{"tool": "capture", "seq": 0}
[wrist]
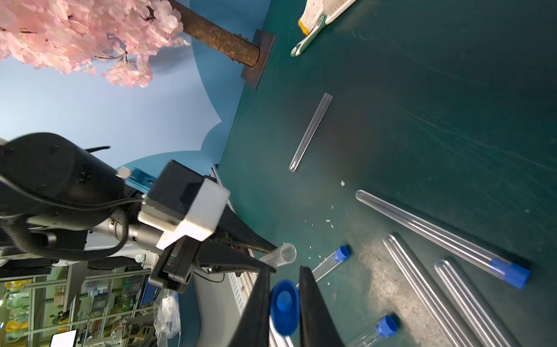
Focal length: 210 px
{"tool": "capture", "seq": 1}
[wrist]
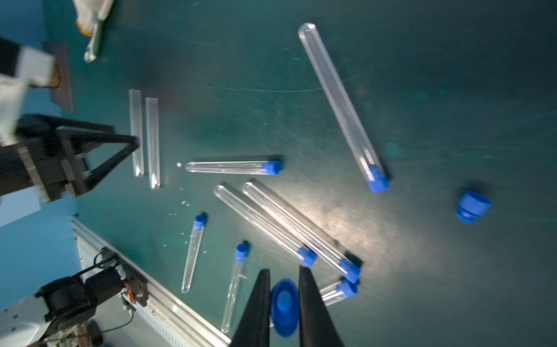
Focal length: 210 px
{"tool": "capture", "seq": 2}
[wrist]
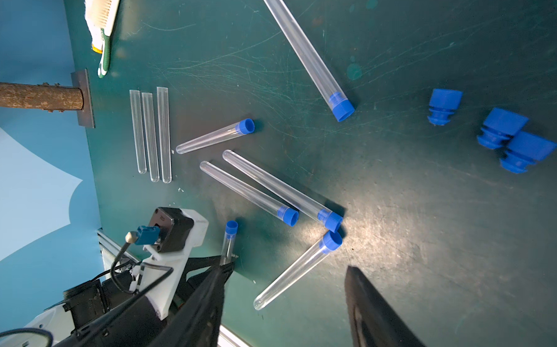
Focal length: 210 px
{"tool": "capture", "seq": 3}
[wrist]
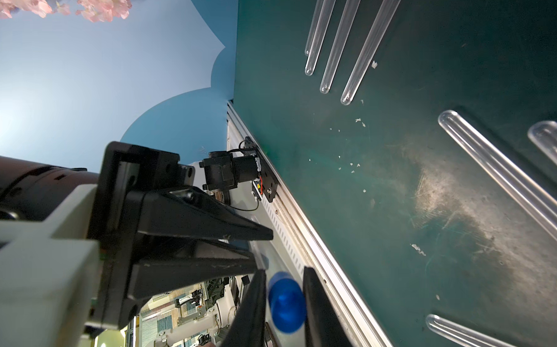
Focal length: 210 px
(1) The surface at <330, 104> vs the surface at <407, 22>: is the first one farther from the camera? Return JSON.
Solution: {"answer": true}
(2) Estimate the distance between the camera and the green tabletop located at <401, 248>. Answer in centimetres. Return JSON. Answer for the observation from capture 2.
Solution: {"answer_cm": 17.0}
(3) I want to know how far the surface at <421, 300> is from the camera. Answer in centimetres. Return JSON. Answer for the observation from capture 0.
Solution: {"answer_cm": 22.1}
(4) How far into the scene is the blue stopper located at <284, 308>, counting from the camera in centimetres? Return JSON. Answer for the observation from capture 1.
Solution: {"answer_cm": 7.7}
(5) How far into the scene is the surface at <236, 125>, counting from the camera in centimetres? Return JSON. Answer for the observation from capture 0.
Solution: {"answer_cm": 66.0}
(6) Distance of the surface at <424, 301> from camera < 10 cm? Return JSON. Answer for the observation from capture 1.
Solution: {"answer": false}
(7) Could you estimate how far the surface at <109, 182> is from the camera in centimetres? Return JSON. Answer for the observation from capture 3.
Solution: {"answer_cm": 11.1}
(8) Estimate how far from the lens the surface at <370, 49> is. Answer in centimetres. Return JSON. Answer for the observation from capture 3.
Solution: {"answer_cm": 22.7}
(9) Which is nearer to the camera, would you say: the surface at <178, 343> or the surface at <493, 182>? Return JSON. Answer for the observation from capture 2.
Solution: {"answer": "surface at <178, 343>"}
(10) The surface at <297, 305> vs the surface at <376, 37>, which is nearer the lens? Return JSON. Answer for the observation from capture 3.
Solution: {"answer": "surface at <297, 305>"}
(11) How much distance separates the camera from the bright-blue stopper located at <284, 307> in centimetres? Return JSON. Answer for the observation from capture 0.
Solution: {"answer_cm": 7.8}
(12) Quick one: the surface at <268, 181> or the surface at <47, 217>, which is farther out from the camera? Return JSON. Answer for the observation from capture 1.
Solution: {"answer": "surface at <47, 217>"}
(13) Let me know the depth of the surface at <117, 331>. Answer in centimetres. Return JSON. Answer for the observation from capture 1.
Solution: {"answer_cm": 62.6}
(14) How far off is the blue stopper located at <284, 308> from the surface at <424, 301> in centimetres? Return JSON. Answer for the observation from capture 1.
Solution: {"answer_cm": 18.9}
